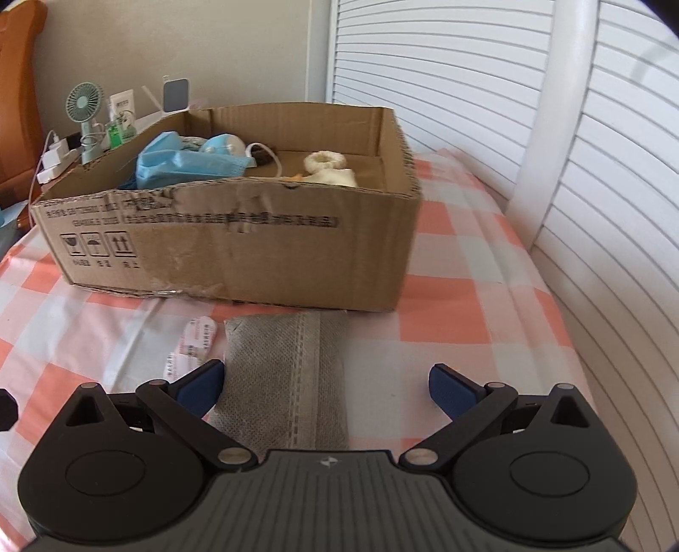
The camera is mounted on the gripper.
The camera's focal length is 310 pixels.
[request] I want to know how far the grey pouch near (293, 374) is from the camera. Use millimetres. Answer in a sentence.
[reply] The distance from the camera to the grey pouch near (293, 374) is 148 mm.
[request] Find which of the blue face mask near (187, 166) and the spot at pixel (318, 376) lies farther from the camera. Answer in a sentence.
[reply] Of the pair the blue face mask near (187, 166) and the spot at pixel (318, 376), the one farther out is the blue face mask near (187, 166).
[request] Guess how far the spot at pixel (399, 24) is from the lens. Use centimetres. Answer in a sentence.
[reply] The camera sees the spot at pixel (399, 24) at a depth of 42.8 cm.
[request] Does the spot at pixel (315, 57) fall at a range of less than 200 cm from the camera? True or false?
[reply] True
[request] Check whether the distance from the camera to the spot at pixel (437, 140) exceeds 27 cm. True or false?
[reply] True
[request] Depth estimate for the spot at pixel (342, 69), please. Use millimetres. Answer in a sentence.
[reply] The spot at pixel (342, 69) is at a depth of 706 mm.
